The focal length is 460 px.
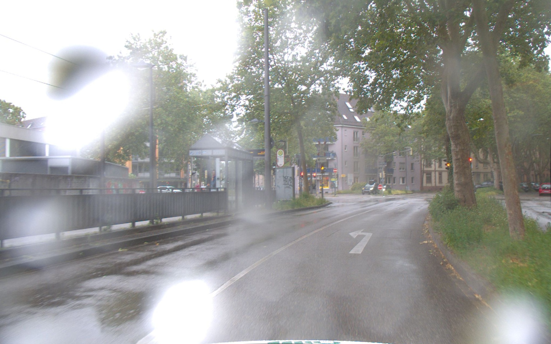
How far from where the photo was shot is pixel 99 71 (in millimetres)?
59467

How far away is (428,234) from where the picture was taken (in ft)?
38.4

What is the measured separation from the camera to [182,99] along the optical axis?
4696 centimetres

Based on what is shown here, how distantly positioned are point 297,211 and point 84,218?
15.9 m

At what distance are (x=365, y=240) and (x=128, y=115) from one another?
127ft

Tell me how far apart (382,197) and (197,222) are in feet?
154

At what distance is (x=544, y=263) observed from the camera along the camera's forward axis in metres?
5.37

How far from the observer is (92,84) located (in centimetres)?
5576

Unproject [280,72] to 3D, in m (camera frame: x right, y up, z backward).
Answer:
(0.01, 6.98, -35.22)

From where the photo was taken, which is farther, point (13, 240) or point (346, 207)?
point (346, 207)

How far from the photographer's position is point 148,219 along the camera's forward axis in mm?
13893

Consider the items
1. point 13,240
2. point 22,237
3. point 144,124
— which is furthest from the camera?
point 144,124

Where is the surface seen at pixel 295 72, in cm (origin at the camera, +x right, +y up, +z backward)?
(109, 646, -3241)

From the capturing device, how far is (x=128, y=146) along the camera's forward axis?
47629 mm

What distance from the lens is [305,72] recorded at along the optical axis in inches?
1191

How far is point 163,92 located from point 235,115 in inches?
803

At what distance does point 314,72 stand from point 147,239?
20.3 metres

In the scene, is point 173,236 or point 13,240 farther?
point 173,236

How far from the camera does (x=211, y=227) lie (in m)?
15.3

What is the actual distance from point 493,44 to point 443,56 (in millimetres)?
5583

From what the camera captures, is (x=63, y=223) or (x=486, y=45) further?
(x=63, y=223)

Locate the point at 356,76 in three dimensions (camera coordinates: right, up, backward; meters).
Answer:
(4.02, 4.66, -24.42)

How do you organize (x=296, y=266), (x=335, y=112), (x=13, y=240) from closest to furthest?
(x=296, y=266) < (x=13, y=240) < (x=335, y=112)
